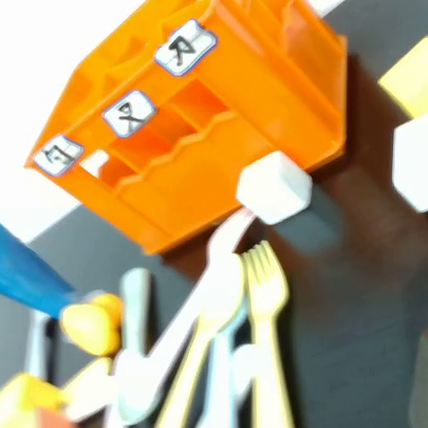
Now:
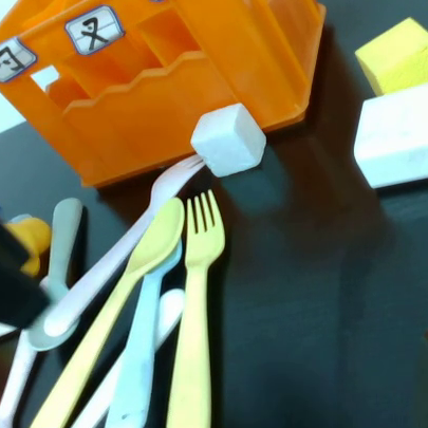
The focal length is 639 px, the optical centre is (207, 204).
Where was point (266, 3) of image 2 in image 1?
[284, 52]
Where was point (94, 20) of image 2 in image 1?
[128, 105]
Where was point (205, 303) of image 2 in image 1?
[277, 355]
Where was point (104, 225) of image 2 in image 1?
[171, 288]
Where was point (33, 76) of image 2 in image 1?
[83, 165]
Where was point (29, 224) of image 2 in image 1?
[101, 301]
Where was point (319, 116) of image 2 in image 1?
[358, 148]
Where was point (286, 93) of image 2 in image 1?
[321, 132]
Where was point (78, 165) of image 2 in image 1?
[138, 236]
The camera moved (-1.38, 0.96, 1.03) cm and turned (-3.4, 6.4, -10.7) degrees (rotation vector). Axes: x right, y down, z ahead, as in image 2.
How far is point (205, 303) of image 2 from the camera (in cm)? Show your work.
Same point in image 1: (277, 355)
Lens distortion: small
Corrected for the turn = (277, 355) rotated by (3.4, -6.4, 10.7) degrees = (180, 319)
Disparity in x = 180 - 205 = -25 px
Pixels from centre = 180 - 207 = -27 px
Depth = (focal length * move right - pixels from centre * move ahead) / disparity = (639 * (-1.38) - (-27) * 1.03) / (-25) = (-881.82 - (-27.81)) / (-25) = -854.01 / (-25) = 34.2 cm
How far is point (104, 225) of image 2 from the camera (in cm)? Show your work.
Same point in image 1: (171, 288)
Lens distortion: small
Corrected for the turn = (171, 288) rotated by (3.4, -6.4, 10.7) degrees = (88, 236)
Disparity in x = 88 - 104 = -16 px
Pixels from centre = 88 - 207 = -119 px
Depth = (focal length * move right - pixels from centre * move ahead) / disparity = (639 * (-1.38) - (-119) * 1.03) / (-16) = (-881.82 - (-122.57)) / (-16) = -759.25 / (-16) = 47.5 cm
